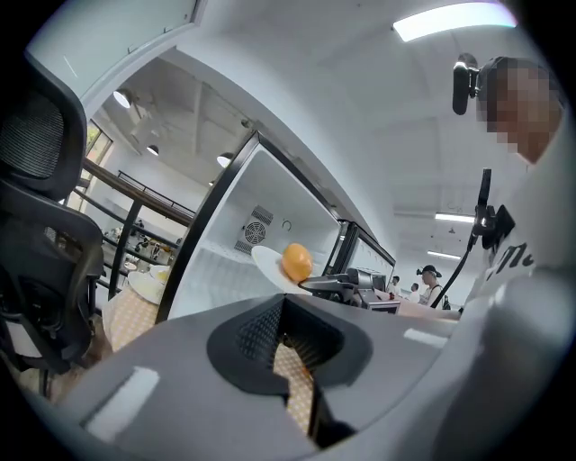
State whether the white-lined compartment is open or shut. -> Open
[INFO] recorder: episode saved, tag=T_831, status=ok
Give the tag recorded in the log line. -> T_831
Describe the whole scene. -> A tilted wide-angle view shows a bright indoor room with a black gripper at the bottom and a white-lined, fridge-like compartment behind it. A round orange item sits by a white plate near the middle, with a black mesh office chair on the left. A person with a blurred face and a head-mounted device is on the right, and other people are in the background.
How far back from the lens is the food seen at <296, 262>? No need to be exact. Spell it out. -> twenty-eight centimetres
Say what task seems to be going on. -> Someone seems to be moving a plate with a round orange item into or out of a fridge-like compartment.
